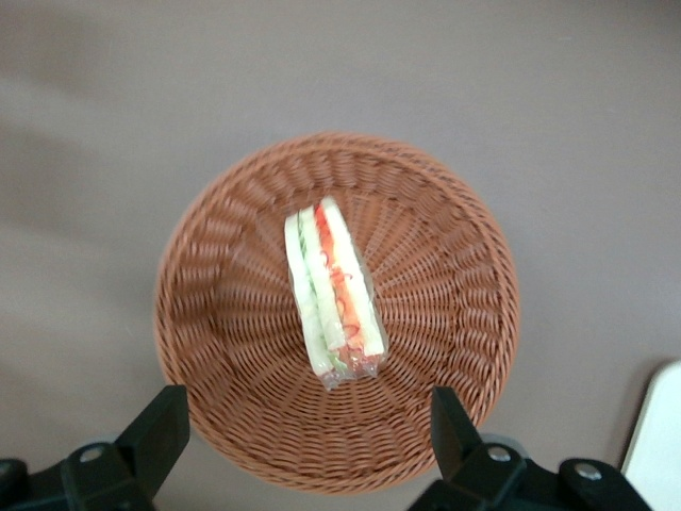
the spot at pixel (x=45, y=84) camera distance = 36.4 centimetres.
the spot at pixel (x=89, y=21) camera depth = 36.3 centimetres.
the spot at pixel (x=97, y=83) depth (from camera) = 36.6 centimetres.
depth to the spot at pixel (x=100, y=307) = 37.6 centimetres.
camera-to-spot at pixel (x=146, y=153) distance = 37.1 centimetres.
